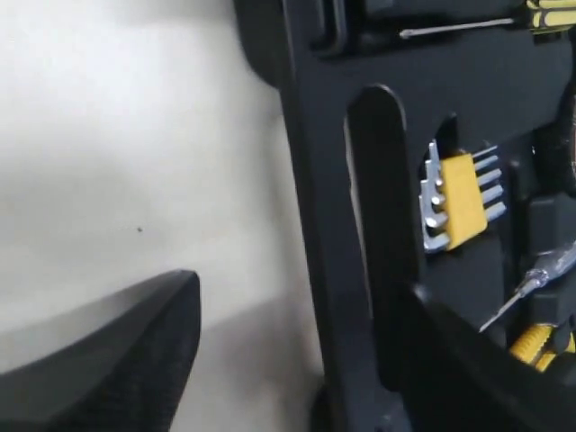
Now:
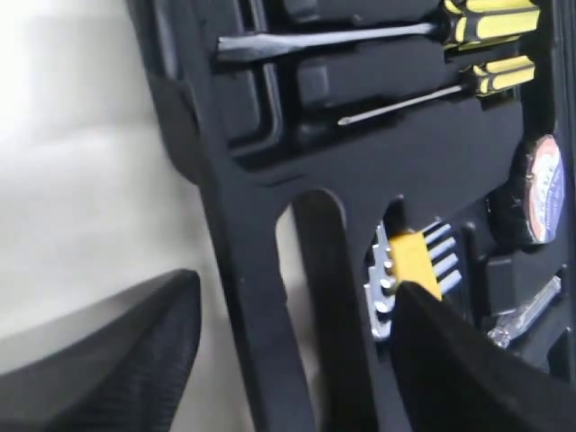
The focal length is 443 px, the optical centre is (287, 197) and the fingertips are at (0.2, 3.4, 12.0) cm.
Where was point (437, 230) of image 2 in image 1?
[486, 159]
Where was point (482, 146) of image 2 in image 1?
[533, 79]
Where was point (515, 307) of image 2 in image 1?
[555, 248]
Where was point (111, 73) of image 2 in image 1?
out of view
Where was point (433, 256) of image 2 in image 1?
[481, 182]
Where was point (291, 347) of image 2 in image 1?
[350, 224]
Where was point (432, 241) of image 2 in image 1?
[480, 169]
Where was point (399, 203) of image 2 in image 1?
[453, 121]
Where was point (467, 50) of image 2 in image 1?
out of view
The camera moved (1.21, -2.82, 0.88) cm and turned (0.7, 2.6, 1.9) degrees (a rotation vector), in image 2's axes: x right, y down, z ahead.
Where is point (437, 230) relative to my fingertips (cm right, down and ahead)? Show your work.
Same point in image 1: (486, 159)
Lens distortion: small
Without the rotation = (486, 159) rotated by (-0.7, -2.6, -1.9) degrees = (461, 159)
Shift in y = 159 - 230 = -71 px
Pixels from centre = 159 - 197 = -38 px
Depth = (focal length * move down - pixels from centre * move ahead) / shift = (443 * (-2.82) - (-38) * 0.88) / (-71) = (-1249.26 - (-33.44)) / (-71) = -1215.82 / (-71) = 17.1 cm
Right of the camera = (x - centre x) * depth / focal length = (437 - 287) * 17.1 / 443 = 5.8 cm
Down from the camera = (y - centre y) * depth / focal length = (230 - 197) * 17.1 / 443 = 1.3 cm
From the fingertips = (right, down, depth) - fingertips = (5.8, 1.3, 17.1) - (0.2, 3.4, 12.0) = (5.6, -2.1, 5.1) cm
Would closing now pinch that exact spot? no
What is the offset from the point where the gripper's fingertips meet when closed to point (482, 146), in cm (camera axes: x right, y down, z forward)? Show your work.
Same point in image 1: (533, 79)
Lens distortion: small
Without the rotation = (533, 79) rotated by (-0.7, -2.6, -1.9) degrees = (503, 80)
Shift in y = 80 - 146 = -66 px
Pixels from centre = 80 - 197 = -117 px
Depth = (focal length * move down - pixels from centre * move ahead) / shift = (443 * (-2.82) - (-117) * 0.88) / (-66) = (-1249.26 - (-102.96)) / (-66) = -1146.3 / (-66) = 17.4 cm
Right of the camera = (x - centre x) * depth / focal length = (482 - 287) * 17.4 / 443 = 7.7 cm
Down from the camera = (y - centre y) * depth / focal length = (146 - 197) * 17.4 / 443 = -2.0 cm
From the fingertips = (right, down, depth) - fingertips = (7.7, -2.0, 17.4) - (0.2, 3.4, 12.0) = (7.5, -5.4, 5.4) cm
Would closing now pinch that exact spot? no
